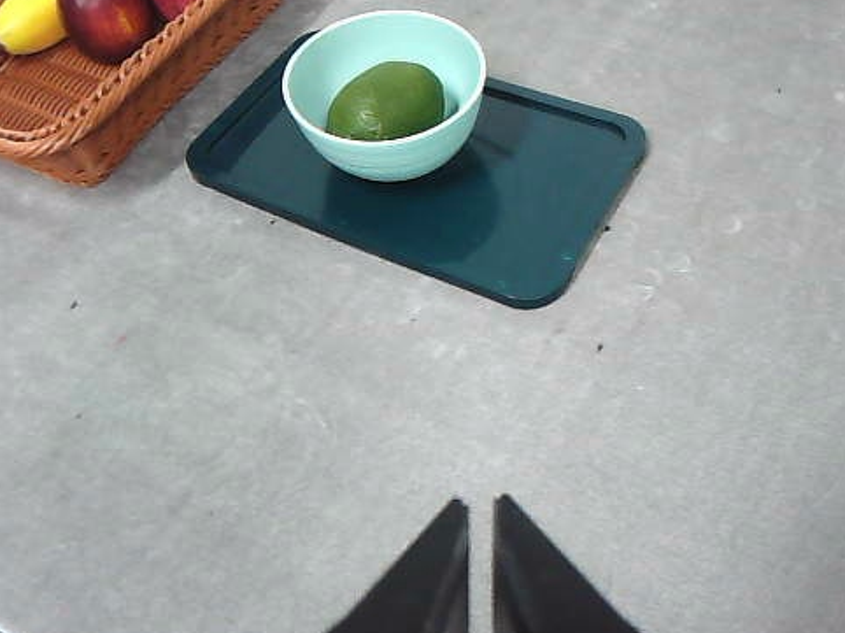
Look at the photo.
1. What distance separates the avocado @ (x=388, y=100) from the camera?
45.4 centimetres
2. How wide does the avocado @ (x=388, y=100) measure?
6.6 centimetres
3. In three-dimensional space, how far apart are the avocado @ (x=388, y=100) and the dark tray @ (x=516, y=199)?
9.5 centimetres
